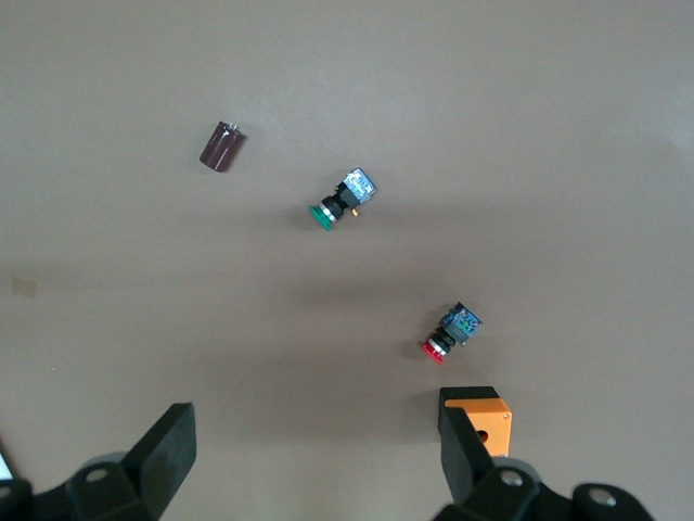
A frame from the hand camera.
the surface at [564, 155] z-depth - 50.7 cm.
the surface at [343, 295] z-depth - 54.5 cm.
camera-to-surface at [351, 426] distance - 59.5 cm.
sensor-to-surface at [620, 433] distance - 60.8 cm.
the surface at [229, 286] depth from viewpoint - 53.8 cm.
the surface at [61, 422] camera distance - 58.0 cm.
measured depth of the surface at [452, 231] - 52.7 cm.
